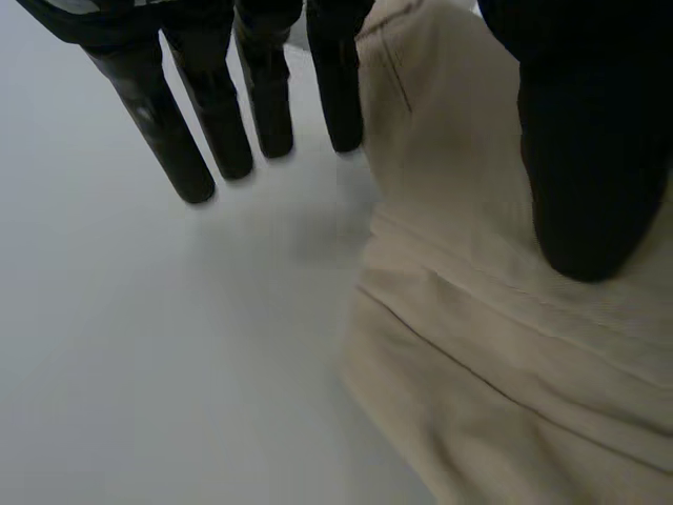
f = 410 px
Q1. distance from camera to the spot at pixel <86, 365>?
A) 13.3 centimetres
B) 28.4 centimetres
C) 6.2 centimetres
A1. B

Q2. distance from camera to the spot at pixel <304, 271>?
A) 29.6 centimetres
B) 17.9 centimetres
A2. A

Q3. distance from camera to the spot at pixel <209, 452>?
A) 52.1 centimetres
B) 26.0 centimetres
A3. B

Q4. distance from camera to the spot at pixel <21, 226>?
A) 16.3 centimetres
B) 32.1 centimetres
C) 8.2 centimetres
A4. B

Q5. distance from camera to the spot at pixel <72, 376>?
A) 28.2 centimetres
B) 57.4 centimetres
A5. A

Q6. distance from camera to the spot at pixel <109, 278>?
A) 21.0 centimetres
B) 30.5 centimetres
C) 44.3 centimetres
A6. B

